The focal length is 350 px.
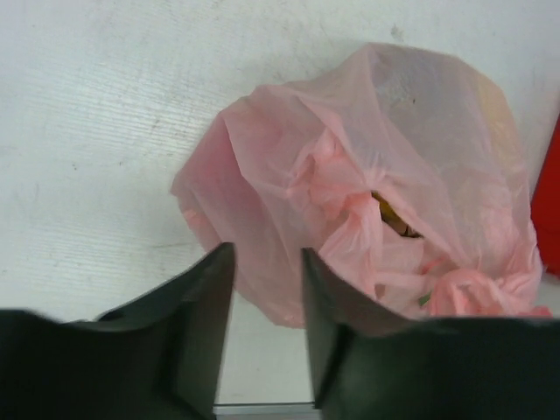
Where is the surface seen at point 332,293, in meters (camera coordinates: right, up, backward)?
(0.015, -0.022, -0.094)

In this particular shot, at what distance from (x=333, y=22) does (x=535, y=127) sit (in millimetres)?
317

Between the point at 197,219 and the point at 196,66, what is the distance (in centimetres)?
14.5

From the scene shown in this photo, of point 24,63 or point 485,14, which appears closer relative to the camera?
point 24,63

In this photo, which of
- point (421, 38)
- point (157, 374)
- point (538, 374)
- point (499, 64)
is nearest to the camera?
point (538, 374)

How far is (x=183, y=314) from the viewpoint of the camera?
0.255ft

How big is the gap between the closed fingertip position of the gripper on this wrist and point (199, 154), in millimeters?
206

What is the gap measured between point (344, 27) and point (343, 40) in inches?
0.54

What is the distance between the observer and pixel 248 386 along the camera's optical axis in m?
0.384

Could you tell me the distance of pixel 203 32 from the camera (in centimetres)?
32.3

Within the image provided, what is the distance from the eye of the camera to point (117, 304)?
1.087ft

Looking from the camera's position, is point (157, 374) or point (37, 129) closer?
point (157, 374)

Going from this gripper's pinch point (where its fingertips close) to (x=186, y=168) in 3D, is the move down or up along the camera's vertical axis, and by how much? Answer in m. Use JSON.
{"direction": "up", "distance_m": 0.061}

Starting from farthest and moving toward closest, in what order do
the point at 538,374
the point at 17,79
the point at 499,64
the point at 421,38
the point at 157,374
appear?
1. the point at 499,64
2. the point at 421,38
3. the point at 17,79
4. the point at 157,374
5. the point at 538,374

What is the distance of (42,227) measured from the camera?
0.995 ft

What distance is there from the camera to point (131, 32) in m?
0.305

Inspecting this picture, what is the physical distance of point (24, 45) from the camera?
0.928 feet

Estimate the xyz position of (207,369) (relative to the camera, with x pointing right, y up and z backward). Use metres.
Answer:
(-0.022, -0.048, -0.105)

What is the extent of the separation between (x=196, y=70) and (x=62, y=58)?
0.369 ft

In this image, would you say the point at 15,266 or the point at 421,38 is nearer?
the point at 15,266

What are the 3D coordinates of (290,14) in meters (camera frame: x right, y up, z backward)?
(0.013, 0.202, -0.346)

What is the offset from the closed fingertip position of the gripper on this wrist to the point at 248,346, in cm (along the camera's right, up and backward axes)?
(-2.7, -12.9, -22.9)

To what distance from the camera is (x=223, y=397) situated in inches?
14.85

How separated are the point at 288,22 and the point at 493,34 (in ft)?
0.880

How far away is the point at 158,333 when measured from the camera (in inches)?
2.43

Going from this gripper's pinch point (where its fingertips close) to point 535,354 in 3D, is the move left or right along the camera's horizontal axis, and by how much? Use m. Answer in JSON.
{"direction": "right", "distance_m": 0.030}

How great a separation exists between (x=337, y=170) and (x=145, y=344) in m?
0.143
